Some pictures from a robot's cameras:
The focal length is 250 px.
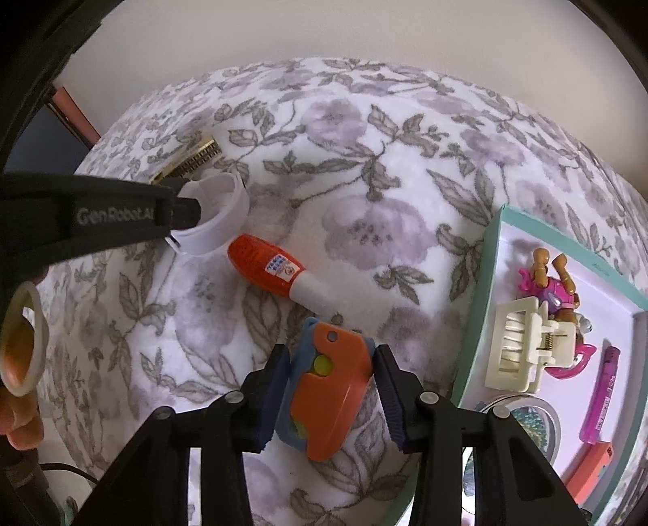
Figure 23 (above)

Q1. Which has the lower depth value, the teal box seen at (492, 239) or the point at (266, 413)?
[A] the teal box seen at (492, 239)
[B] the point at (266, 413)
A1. [B]

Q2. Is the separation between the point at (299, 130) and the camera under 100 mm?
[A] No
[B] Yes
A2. [A]

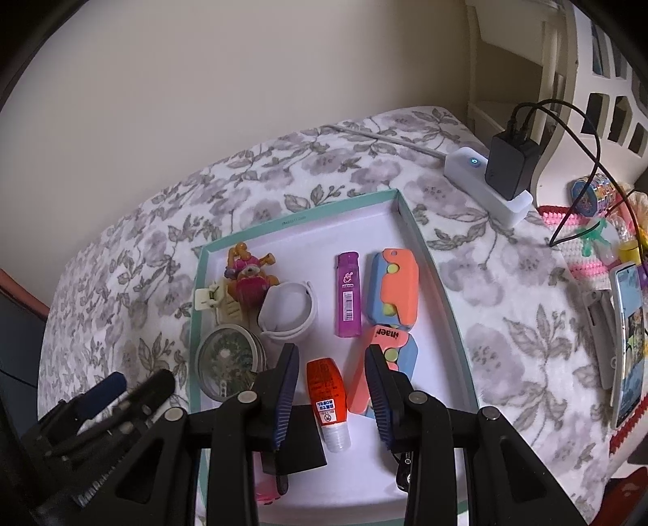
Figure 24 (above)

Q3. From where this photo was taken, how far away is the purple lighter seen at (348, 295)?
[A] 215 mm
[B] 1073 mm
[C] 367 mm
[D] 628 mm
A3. [A]

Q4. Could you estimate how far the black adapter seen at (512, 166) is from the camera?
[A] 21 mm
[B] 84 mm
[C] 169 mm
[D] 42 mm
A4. [C]

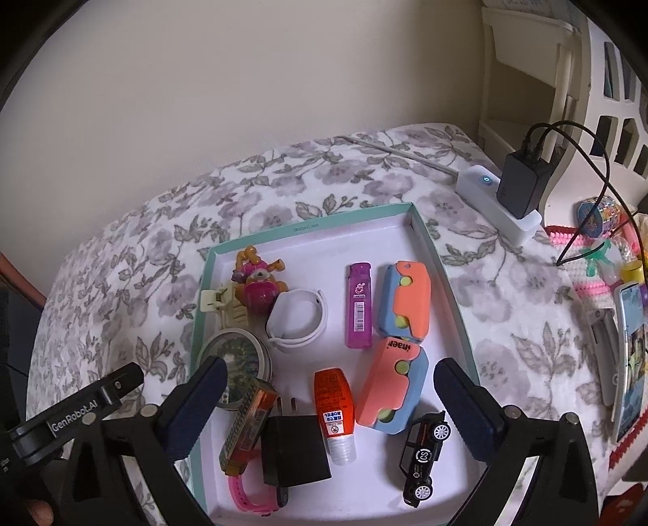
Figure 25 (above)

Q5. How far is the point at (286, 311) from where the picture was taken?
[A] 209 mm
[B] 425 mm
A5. [A]

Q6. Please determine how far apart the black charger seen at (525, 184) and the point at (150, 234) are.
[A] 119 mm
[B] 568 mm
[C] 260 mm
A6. [B]

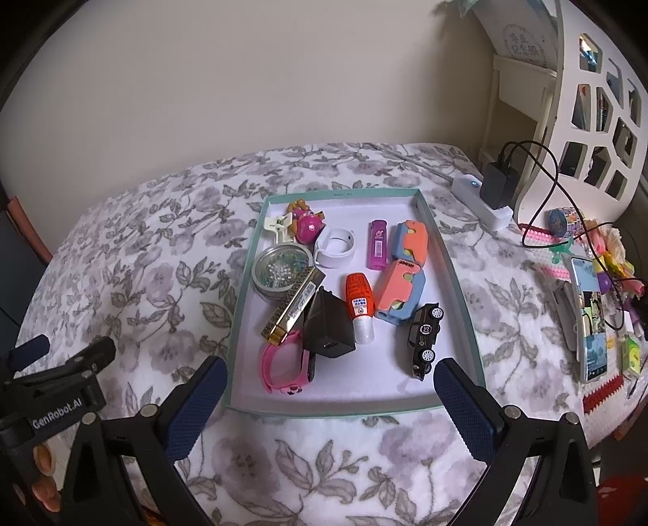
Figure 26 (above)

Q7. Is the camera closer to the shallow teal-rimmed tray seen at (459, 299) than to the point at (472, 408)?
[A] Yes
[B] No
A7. [B]

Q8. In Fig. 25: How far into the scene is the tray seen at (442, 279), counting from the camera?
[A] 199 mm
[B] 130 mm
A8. [A]

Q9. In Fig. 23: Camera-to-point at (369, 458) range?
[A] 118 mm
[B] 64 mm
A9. [A]

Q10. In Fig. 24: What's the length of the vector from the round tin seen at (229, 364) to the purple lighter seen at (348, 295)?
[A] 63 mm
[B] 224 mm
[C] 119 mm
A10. [C]

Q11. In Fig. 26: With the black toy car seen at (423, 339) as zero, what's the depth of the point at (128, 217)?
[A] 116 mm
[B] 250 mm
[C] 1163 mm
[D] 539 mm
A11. [B]

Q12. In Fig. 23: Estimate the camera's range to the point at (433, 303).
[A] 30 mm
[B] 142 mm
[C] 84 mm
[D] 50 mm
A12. [B]

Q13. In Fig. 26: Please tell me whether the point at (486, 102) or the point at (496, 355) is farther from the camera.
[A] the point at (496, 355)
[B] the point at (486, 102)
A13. [B]

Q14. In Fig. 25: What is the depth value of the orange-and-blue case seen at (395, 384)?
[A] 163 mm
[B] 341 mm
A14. [A]

